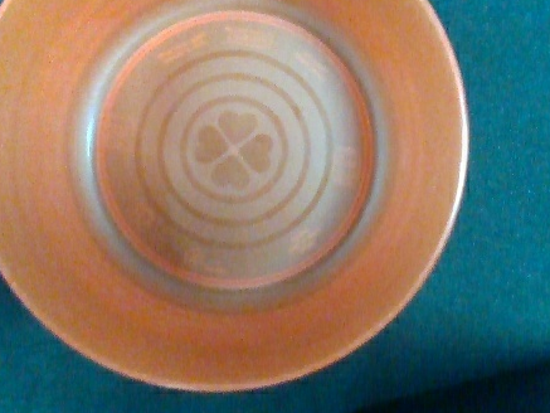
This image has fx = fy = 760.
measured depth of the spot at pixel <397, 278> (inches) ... 7.5
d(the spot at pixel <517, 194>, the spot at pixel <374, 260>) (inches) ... 2.0
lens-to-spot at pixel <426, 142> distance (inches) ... 7.8
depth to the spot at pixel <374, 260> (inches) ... 8.2
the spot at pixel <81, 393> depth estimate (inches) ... 9.1
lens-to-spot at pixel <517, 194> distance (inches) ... 8.9
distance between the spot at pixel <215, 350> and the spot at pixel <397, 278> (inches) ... 2.0
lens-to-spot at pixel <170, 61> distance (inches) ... 8.9
